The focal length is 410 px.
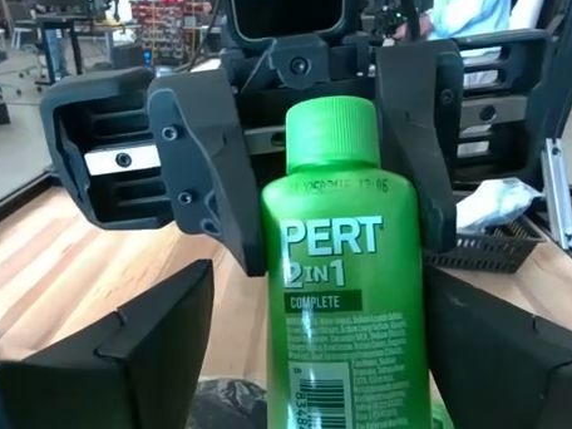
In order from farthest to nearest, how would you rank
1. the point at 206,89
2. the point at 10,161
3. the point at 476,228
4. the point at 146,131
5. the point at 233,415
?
the point at 10,161, the point at 476,228, the point at 233,415, the point at 146,131, the point at 206,89

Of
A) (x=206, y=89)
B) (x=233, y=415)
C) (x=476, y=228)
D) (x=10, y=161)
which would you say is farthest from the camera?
(x=10, y=161)

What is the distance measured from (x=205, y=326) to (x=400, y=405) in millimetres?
47

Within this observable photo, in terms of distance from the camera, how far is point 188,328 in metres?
0.08

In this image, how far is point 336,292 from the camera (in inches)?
3.41

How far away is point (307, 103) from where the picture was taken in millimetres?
102

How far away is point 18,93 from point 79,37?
955 millimetres

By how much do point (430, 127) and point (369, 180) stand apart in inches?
1.73

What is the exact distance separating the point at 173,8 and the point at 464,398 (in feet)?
16.38

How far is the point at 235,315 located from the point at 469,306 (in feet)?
1.05

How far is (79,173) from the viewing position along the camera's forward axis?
0.512ft

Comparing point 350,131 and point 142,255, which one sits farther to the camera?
point 142,255

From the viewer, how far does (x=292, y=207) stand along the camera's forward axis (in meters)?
0.09

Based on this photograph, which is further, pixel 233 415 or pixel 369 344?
pixel 233 415

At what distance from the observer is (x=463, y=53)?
17.2 cm

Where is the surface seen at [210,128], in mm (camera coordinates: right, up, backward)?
(-24, 27, -127)

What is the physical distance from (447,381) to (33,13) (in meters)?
5.69

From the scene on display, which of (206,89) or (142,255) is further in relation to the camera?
(142,255)

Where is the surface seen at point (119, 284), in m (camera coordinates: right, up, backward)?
(-0.172, -0.072, -0.415)

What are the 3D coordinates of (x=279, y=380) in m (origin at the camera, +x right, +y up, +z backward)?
(-0.002, -0.037, -0.091)

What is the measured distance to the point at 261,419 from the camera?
0.888ft

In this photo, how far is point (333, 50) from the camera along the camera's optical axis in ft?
0.53

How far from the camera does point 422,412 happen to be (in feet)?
0.29
